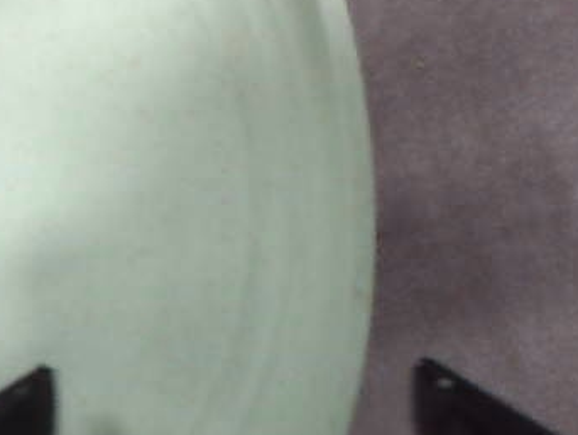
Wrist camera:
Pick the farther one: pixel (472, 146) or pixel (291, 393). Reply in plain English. Probably pixel (472, 146).
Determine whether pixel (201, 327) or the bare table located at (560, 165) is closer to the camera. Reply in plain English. Pixel (201, 327) is closer to the camera.
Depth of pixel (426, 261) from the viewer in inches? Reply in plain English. I'd estimate 13.2 inches.
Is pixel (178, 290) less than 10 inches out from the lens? Yes
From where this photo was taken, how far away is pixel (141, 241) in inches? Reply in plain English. 5.9 inches or so.
